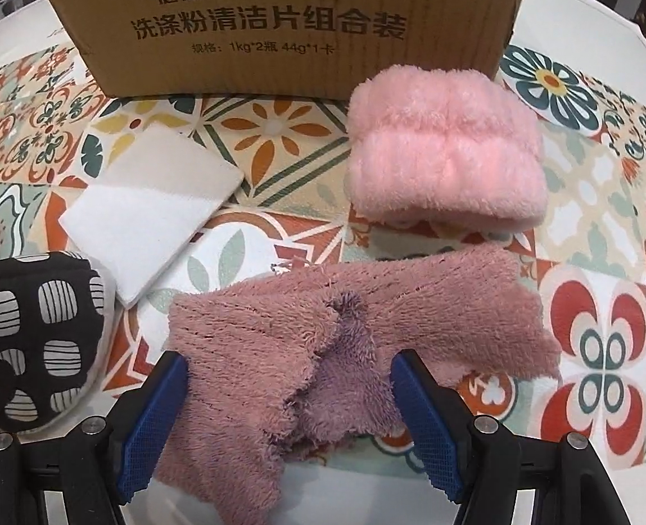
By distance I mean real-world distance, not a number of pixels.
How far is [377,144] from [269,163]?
6.6cm

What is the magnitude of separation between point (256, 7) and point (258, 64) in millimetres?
36

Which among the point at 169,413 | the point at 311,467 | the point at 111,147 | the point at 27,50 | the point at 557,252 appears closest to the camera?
the point at 169,413

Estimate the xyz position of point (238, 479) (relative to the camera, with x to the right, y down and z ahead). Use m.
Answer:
(-0.027, 0.073, 0.098)

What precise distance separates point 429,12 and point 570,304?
140mm

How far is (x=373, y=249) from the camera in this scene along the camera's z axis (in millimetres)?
142

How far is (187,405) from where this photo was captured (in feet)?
0.352

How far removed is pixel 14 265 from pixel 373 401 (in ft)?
0.458

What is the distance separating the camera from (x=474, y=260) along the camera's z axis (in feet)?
0.374

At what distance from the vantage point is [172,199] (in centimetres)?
14.9

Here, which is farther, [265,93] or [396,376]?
[265,93]

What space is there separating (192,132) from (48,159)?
0.115 meters

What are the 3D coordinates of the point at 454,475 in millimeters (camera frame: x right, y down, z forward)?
(31, 48, 64)

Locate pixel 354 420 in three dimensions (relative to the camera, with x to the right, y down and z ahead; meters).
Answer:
(0.012, 0.054, 0.109)

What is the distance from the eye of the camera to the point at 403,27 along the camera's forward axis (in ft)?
0.388

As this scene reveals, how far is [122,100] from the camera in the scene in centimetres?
18.7

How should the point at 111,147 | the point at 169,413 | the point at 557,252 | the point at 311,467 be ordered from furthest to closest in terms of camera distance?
the point at 111,147, the point at 557,252, the point at 311,467, the point at 169,413

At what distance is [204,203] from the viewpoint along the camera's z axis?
14.8 cm

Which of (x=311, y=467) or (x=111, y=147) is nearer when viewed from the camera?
(x=311, y=467)

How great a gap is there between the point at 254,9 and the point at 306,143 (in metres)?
0.071

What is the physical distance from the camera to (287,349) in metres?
0.105

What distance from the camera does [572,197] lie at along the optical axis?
15.3cm

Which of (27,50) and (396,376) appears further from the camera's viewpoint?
(27,50)
